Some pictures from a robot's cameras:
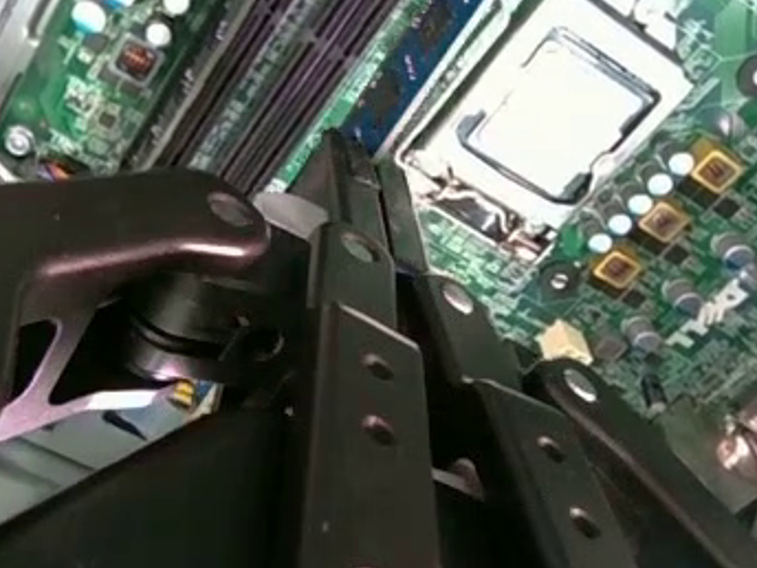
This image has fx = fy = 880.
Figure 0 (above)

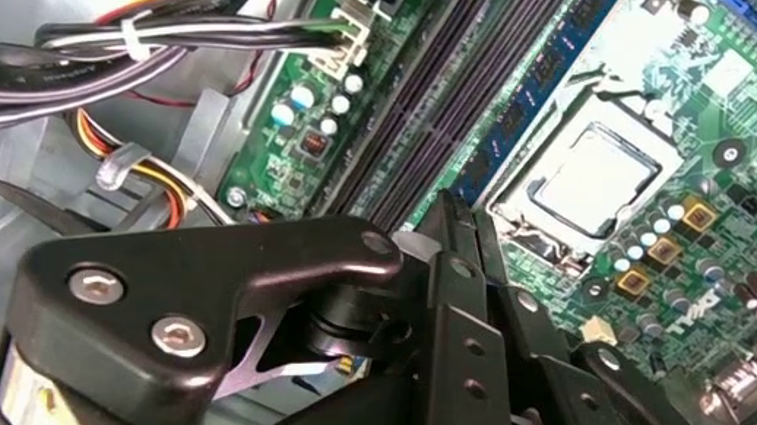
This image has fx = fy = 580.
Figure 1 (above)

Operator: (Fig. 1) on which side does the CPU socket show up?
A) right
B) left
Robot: A
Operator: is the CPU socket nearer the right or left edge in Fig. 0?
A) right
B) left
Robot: A
